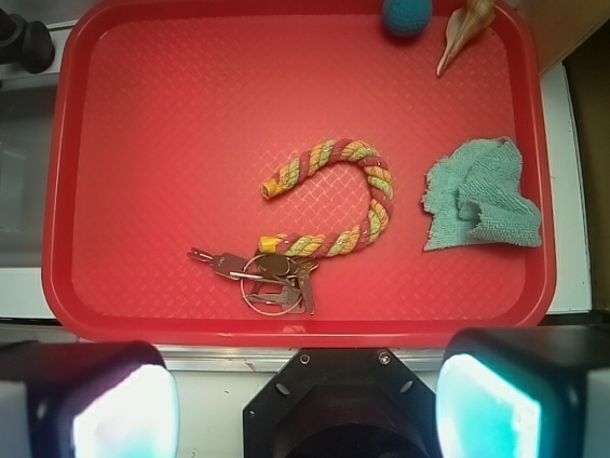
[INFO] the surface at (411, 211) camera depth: 12 inches
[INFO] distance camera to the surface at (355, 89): 12 inches
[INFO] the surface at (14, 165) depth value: 12 inches
